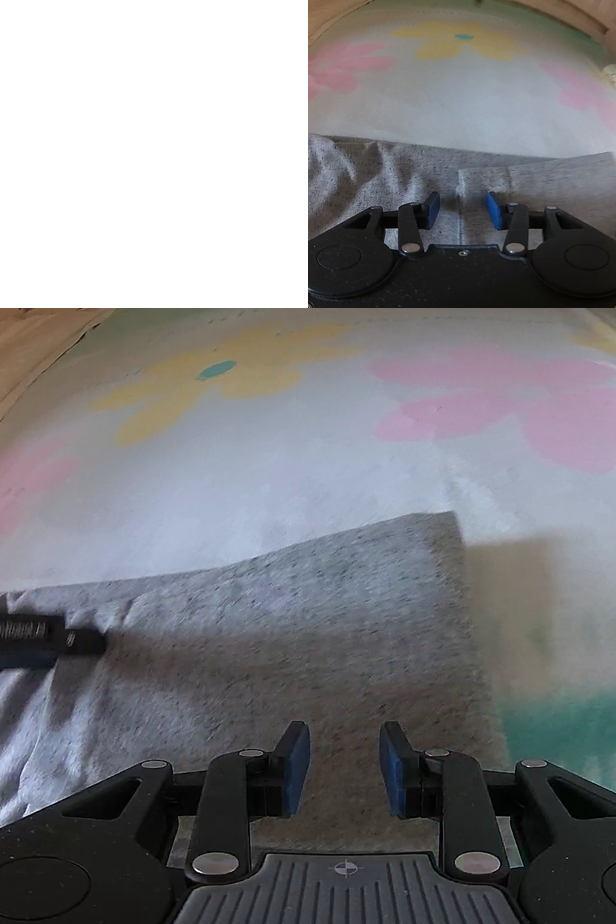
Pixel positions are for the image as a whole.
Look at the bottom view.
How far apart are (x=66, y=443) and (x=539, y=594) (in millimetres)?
515

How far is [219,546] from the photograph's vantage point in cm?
28.8

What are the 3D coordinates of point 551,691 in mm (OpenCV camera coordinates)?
(109, 34, 177)

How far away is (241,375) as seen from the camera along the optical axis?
1.440 feet

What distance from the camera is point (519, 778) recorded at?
8.0 centimetres

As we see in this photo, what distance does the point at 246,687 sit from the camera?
0.180 metres

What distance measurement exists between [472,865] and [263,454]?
0.334 meters

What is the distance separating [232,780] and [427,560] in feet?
0.507

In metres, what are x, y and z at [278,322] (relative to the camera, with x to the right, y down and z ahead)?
(-0.049, -0.403, 0.519)

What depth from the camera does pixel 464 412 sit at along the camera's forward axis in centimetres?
32.0

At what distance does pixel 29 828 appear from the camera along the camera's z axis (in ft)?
0.193

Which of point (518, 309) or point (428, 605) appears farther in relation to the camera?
point (518, 309)

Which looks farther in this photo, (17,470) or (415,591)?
(17,470)

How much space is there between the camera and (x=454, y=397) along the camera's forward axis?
33.5cm

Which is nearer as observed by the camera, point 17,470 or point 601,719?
point 601,719

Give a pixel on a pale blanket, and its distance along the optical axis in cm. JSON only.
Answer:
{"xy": [349, 484], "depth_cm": 29.4}

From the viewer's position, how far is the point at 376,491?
0.285 meters

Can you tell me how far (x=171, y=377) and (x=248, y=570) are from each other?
394 millimetres
